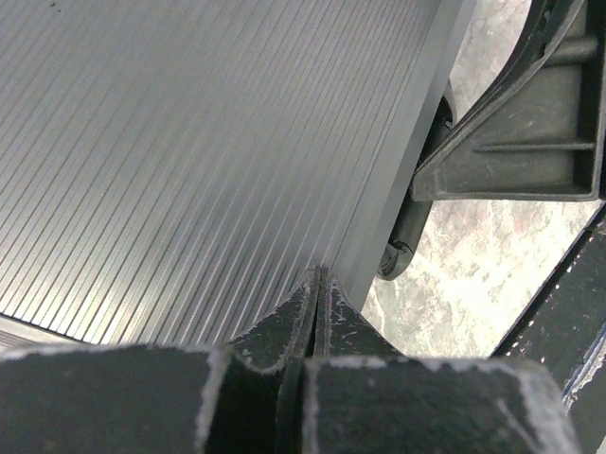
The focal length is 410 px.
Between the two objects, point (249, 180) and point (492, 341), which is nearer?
point (249, 180)

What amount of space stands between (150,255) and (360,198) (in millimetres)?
80

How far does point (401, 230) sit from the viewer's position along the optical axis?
25.6cm

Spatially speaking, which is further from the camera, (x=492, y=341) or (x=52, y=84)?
(x=492, y=341)

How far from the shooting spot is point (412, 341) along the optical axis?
0.891 feet

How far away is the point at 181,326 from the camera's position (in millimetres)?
140

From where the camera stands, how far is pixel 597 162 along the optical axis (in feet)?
0.528

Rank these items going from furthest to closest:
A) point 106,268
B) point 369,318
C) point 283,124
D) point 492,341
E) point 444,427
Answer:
1. point 492,341
2. point 369,318
3. point 283,124
4. point 106,268
5. point 444,427

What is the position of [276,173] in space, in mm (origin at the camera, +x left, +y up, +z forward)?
(10, 20, 155)

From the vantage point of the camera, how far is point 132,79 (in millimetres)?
145

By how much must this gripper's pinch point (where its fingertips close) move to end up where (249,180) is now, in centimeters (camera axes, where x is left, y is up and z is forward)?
(2.7, 3.5, 0.2)

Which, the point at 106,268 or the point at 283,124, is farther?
the point at 283,124

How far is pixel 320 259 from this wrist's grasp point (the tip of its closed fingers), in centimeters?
0.9

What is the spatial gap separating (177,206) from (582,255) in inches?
13.16

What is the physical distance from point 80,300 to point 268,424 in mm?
102

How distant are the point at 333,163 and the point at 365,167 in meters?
0.014

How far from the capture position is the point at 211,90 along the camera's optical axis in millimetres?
152

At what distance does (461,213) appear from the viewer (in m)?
0.295

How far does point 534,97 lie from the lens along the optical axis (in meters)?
0.170

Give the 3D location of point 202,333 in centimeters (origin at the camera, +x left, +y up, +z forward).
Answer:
(3.4, -3.6, 14.1)

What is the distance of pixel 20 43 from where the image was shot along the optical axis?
137 millimetres

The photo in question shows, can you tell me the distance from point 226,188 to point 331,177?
0.041 meters

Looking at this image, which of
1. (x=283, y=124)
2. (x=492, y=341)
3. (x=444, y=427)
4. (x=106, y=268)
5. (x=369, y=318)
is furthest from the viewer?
(x=492, y=341)

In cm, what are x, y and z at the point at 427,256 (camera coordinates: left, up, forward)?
(-8.8, -2.1, 28.3)

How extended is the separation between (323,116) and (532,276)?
0.790ft

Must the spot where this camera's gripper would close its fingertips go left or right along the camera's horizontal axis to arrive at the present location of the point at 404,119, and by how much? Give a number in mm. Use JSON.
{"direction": "right", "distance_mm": 36}

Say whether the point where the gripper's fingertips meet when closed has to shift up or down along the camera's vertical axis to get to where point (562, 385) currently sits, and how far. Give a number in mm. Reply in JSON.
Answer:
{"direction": "down", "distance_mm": 107}
